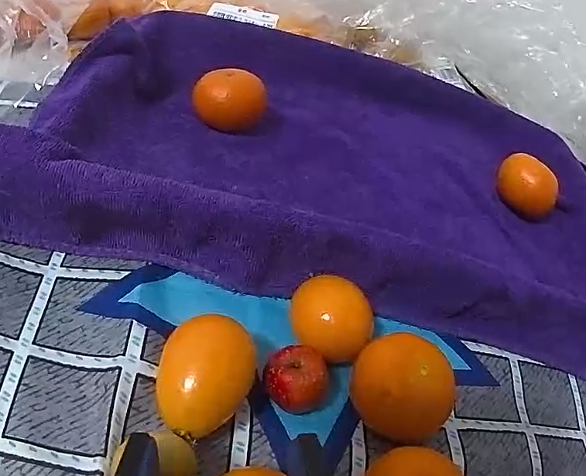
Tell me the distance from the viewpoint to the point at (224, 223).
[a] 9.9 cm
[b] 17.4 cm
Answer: [b]
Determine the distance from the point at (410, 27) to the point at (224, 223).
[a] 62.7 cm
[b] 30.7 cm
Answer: [b]
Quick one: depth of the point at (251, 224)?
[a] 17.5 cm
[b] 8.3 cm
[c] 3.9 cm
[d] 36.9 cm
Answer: [a]
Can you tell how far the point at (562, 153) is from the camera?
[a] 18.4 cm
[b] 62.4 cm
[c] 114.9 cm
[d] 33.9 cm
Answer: [d]
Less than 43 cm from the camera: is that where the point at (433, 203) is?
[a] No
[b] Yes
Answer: [b]
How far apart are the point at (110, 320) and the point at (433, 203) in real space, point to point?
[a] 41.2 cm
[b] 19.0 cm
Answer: [b]
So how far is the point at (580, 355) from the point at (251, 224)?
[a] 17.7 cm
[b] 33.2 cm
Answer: [a]
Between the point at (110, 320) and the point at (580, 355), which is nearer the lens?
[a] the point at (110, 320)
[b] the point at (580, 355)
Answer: [a]
